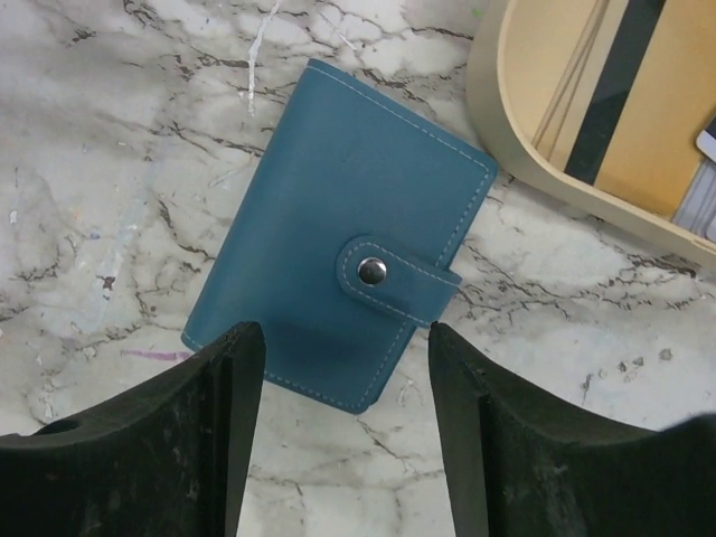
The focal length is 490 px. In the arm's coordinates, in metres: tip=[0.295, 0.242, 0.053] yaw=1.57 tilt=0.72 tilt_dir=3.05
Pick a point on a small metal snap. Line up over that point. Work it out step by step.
Small metal snap: at (373, 271)
Spot straight below the gripper: (341, 317)
Error right in the image ≈ 0.010 m
Error up in the image ≈ 0.017 m
Image right, in the arm's axes = (cos(yaw), sin(yaw)) = (cos(1.57), sin(1.57)) = (0.001, 1.000)
Image up, in the arm's axes = (-sin(yaw), cos(yaw)) = (-1.000, 0.001)
Move = error right × image right + error up × image up = 0.010 × (0.001, 1.000) + 0.017 × (-1.000, 0.001) = (-0.017, 0.010) m
New position = tip + move = (0.295, 0.242) + (-0.017, 0.010) = (0.278, 0.252) m
Distance to move = √((-0.017)² + 0.010²) = 0.01972 m
Lined up before moving (within 0.02 m)? 0.01972 < 0.02, so yes
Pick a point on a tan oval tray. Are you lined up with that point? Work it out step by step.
Tan oval tray: at (524, 64)
Spot straight below the gripper: (341, 317)
Error right in the image ≈ 0.064 m
Error up in the image ≈ 0.086 m
Image right, in the arm's axes = (cos(yaw), sin(yaw)) = (cos(1.57), sin(1.57)) = (0.001, 1.000)
Image up, in the arm's axes = (-sin(yaw), cos(yaw)) = (-1.000, 0.001)
Move = error right × image right + error up × image up = 0.064 × (0.001, 1.000) + 0.086 × (-1.000, 0.001) = (-0.086, 0.064) m
New position = tip + move = (0.295, 0.242) + (-0.086, 0.064) = (0.209, 0.306) m
Distance to move = √((-0.086)² + 0.064²) = 0.107 m
Lined up (within 0.02 m)? 0.107 ≥ 0.02, so no
